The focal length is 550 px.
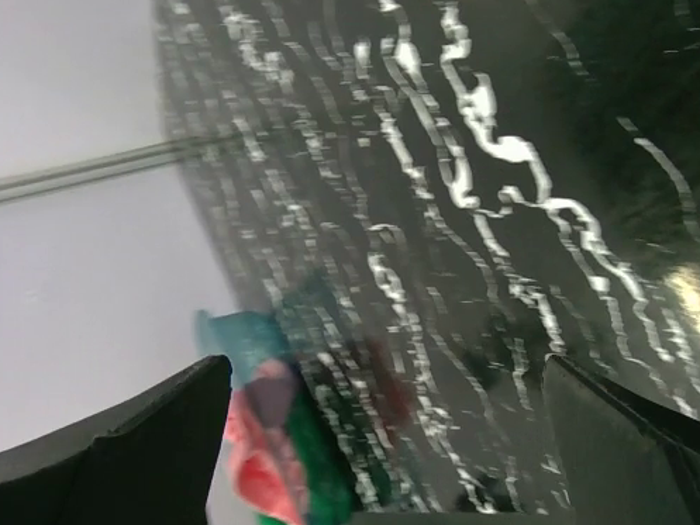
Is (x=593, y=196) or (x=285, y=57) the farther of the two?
(x=285, y=57)

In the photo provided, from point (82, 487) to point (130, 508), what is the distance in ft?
0.055

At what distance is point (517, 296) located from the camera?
0.892ft

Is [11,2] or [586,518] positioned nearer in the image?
[586,518]

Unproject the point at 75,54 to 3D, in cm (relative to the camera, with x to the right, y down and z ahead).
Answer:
(-36.4, -27.7, 77.8)

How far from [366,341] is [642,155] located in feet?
1.032

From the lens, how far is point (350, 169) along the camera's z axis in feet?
1.305

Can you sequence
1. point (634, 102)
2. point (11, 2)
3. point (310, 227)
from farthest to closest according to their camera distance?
point (11, 2) > point (310, 227) > point (634, 102)

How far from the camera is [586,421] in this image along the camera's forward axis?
11.5cm

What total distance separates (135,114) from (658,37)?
2.954 ft

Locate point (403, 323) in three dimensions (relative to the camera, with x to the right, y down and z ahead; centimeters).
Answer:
(3.9, 4.4, 39.7)

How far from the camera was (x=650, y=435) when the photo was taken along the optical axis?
8.7cm

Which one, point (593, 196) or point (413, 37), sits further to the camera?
point (413, 37)

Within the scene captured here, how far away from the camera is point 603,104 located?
19.6 centimetres

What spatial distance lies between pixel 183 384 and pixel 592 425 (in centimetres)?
8.9

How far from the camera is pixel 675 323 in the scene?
0.194 metres

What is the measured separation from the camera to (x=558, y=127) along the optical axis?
218 millimetres

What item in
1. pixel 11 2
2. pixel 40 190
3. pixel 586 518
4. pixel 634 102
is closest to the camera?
pixel 586 518

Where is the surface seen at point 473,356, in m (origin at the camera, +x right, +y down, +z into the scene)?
(0.075, 0.057, 0.327)

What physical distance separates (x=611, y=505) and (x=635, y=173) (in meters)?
0.131

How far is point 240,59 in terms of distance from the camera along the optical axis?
531 millimetres

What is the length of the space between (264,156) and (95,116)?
0.477 m

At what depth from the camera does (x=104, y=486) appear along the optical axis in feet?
0.285
